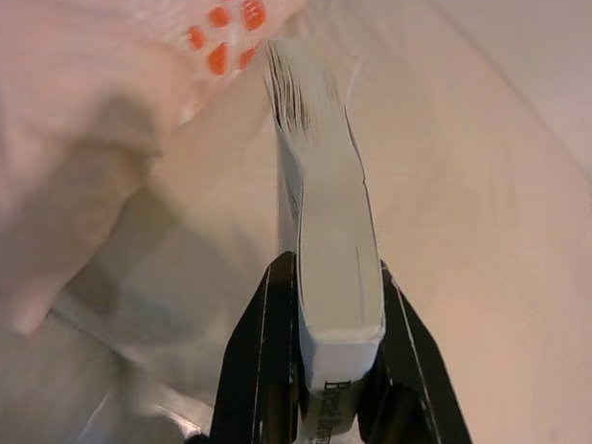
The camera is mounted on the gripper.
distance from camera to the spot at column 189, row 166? Roughly 43.3 cm.
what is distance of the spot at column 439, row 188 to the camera Roughly 66.0 cm.
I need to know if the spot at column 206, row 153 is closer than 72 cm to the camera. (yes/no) Yes.
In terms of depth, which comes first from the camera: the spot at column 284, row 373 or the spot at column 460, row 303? The spot at column 284, row 373.
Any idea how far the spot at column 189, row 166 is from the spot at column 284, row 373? Roughly 39.3 cm.
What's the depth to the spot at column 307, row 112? Roughly 11.7 cm.
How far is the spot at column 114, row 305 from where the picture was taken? Roughly 38.3 cm.
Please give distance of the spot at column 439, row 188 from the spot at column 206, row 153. Roughly 40.0 cm.
